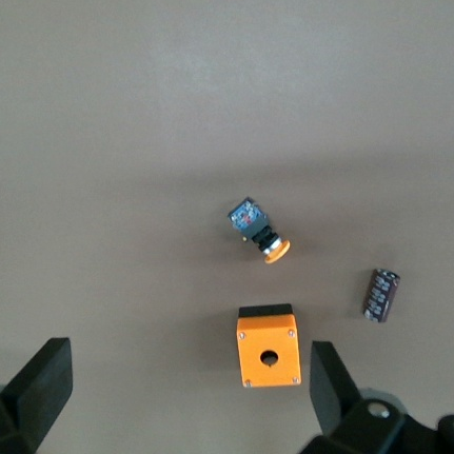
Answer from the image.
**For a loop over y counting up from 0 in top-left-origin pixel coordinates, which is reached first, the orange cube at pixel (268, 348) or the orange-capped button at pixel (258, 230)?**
the orange-capped button

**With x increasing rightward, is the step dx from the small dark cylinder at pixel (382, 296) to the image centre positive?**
no

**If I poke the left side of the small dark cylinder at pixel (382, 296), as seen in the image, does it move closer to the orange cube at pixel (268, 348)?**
no

